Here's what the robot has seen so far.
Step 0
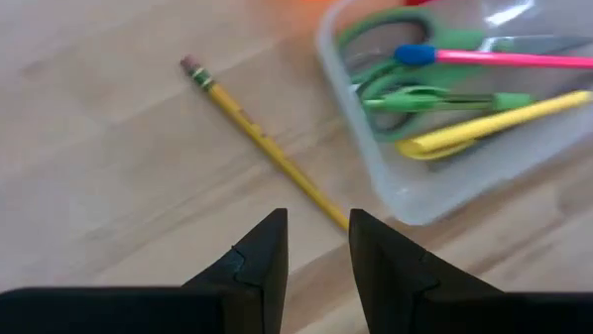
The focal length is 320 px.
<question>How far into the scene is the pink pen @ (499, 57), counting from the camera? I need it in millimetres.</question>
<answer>Approximately 198 millimetres.</answer>
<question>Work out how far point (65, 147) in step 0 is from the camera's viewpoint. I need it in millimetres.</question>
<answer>Roughly 171 millimetres from the viewpoint.</answer>
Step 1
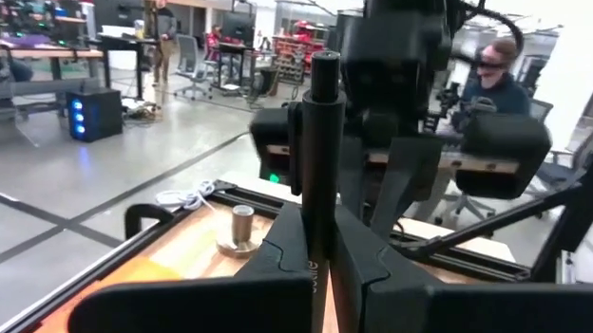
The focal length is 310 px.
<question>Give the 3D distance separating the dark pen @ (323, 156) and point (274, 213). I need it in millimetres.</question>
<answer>I get 653 millimetres.</answer>
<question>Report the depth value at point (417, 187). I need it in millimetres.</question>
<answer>It's about 206 millimetres away.</answer>
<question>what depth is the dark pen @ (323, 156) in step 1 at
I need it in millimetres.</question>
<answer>Approximately 81 millimetres.</answer>
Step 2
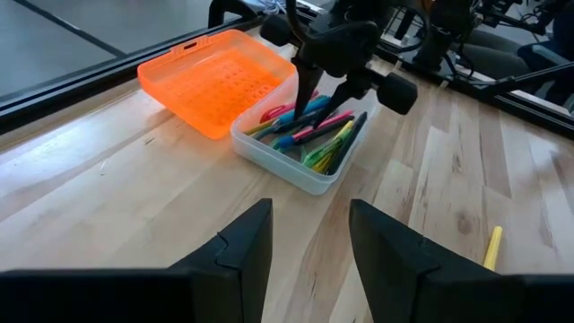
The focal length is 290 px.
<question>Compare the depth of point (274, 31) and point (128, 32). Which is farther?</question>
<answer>Point (128, 32) is more distant.</answer>
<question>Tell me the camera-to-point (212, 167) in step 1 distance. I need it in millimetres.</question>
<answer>Roughly 3052 millimetres.</answer>
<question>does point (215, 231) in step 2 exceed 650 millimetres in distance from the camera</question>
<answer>No</answer>
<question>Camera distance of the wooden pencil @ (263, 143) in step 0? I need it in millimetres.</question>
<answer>The camera is 190 millimetres from the wooden pencil @ (263, 143) in step 0.</answer>
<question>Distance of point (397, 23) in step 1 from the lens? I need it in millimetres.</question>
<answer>That's 177 millimetres.</answer>
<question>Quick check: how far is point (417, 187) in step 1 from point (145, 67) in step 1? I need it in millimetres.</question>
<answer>My estimate is 5246 millimetres.</answer>
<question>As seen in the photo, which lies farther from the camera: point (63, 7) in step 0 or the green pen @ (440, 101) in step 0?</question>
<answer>The green pen @ (440, 101) in step 0, by depth.</answer>
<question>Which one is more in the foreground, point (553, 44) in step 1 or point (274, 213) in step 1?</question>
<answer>That would be point (274, 213) in step 1.</answer>
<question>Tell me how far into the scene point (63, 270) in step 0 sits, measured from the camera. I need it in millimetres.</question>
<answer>About 183 millimetres.</answer>
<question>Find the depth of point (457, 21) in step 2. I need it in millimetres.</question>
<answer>The camera is 567 millimetres from point (457, 21) in step 2.</answer>
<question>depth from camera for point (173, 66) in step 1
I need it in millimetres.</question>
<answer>Point (173, 66) in step 1 sits about 5401 millimetres away.</answer>
